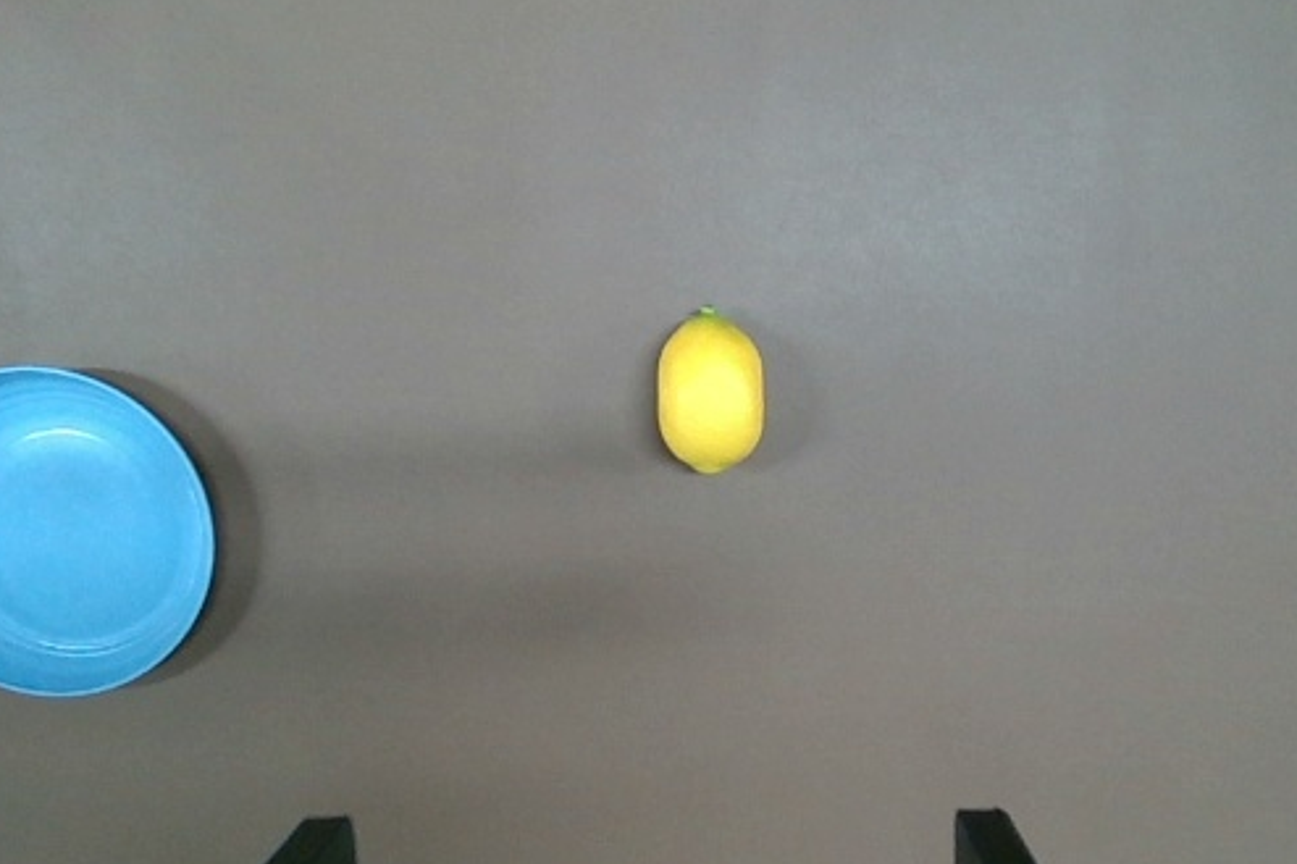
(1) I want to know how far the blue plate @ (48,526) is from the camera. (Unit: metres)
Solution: Approximately 0.610 m.
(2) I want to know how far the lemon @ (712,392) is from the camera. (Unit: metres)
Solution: Approximately 0.548 m.
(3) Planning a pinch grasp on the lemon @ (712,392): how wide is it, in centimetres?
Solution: 6.1 cm wide.
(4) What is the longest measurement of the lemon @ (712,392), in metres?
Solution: 0.092 m or so.
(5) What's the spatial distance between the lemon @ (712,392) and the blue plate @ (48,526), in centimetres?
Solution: Straight line: 41.5 cm.
